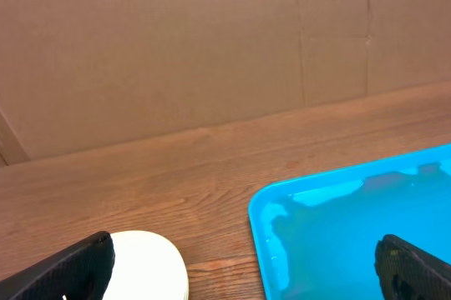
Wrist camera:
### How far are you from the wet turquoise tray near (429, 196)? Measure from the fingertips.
Measured at the fingertips, my distance to the wet turquoise tray near (429, 196) is 31.3 cm.

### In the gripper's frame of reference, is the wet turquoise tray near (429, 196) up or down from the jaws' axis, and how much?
The gripper's vertical error to the wet turquoise tray near (429, 196), expressed in its own frame, is 11.6 cm down.

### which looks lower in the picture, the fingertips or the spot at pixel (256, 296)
In the picture, the spot at pixel (256, 296) appears lower than the fingertips.

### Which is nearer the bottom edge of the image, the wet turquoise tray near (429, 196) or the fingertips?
The fingertips are closer to the bottom edge than the wet turquoise tray near (429, 196).

